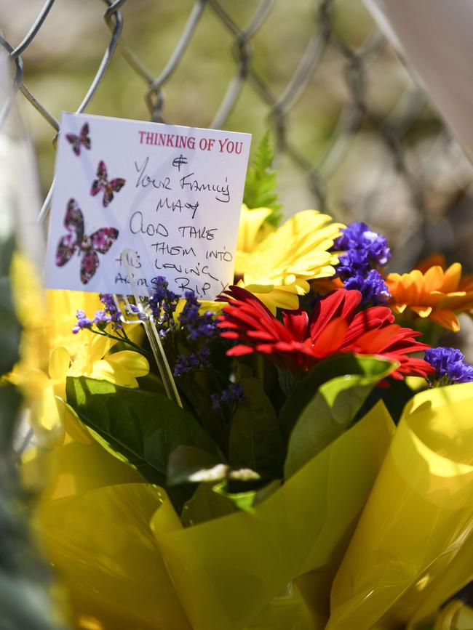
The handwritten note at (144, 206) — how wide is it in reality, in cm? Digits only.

9.3

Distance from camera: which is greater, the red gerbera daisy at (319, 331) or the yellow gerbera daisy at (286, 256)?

yellow gerbera daisy

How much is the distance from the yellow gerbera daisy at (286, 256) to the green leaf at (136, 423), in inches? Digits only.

4.9

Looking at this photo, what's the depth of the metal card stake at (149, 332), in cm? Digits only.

49.1

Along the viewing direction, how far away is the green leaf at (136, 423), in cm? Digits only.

48.0

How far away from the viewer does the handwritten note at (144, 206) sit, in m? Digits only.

0.507

